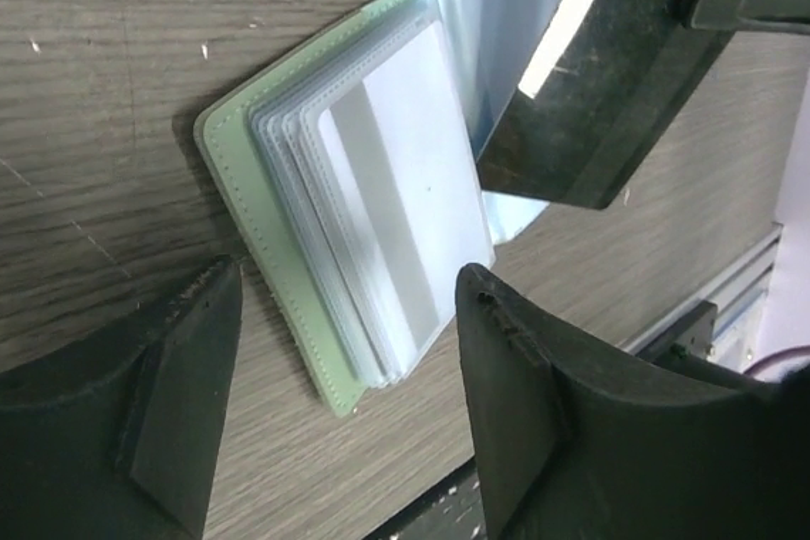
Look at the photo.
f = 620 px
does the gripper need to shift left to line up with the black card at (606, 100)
no

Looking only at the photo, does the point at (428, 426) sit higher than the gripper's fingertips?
no

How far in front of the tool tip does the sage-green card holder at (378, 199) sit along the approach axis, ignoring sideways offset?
approx. 2.0 centimetres

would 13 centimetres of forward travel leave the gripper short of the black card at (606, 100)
no

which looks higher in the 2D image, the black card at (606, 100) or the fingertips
the black card at (606, 100)

